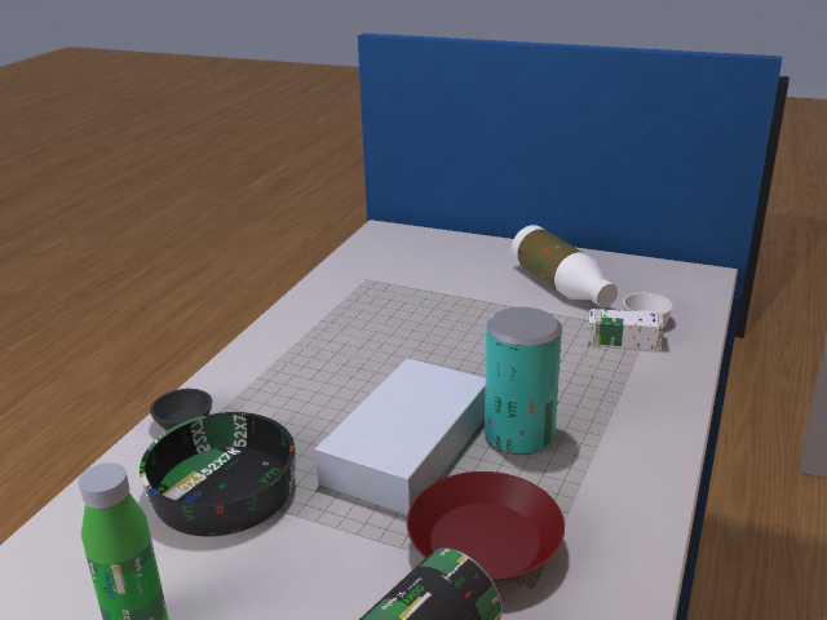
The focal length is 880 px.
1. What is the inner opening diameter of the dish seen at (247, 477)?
12 centimeters
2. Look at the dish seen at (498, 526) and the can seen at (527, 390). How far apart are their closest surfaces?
6 centimeters
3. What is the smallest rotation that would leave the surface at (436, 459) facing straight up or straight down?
90°
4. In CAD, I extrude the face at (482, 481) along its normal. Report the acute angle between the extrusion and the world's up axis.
49°
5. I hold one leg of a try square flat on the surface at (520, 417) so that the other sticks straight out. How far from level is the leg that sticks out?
0°
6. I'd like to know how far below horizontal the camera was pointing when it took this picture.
28°
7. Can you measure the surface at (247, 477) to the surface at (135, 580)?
19 centimeters
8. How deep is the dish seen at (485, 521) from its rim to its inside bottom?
2 centimeters
